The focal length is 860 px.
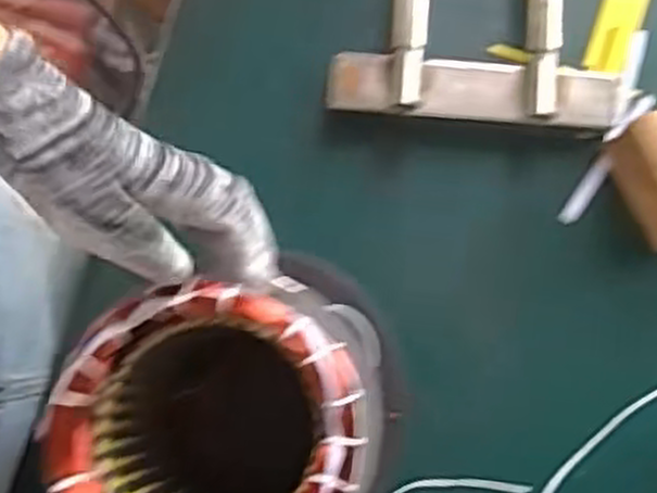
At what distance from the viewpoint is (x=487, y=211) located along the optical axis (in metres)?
0.589

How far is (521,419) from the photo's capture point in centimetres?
55.9

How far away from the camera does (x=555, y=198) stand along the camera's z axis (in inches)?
22.91

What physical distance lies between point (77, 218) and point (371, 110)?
252 millimetres

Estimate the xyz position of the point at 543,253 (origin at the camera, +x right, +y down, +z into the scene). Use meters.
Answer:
(0.148, 0.005, 0.579)

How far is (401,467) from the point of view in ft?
1.829

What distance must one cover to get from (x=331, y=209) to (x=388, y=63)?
106mm

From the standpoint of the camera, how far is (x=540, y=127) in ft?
1.867

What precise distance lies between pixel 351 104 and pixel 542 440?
0.828 feet

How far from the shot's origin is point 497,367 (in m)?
0.569

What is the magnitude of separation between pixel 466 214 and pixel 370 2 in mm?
168

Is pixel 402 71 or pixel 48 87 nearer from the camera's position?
pixel 48 87

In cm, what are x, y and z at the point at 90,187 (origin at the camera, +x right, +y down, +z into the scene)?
(-9.7, -2.5, 36.9)

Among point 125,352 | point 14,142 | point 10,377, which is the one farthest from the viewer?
point 10,377

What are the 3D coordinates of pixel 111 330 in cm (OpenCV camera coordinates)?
(-9.8, 3.8, 41.2)

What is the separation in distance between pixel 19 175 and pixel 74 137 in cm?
2.6

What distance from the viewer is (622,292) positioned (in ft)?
1.863

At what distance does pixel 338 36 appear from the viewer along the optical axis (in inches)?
23.83

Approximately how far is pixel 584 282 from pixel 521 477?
0.134m

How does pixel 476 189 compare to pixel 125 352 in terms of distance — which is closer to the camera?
pixel 125 352

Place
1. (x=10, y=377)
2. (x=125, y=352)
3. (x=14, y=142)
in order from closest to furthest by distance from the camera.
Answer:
(x=14, y=142) < (x=125, y=352) < (x=10, y=377)

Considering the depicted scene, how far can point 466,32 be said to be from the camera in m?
0.610
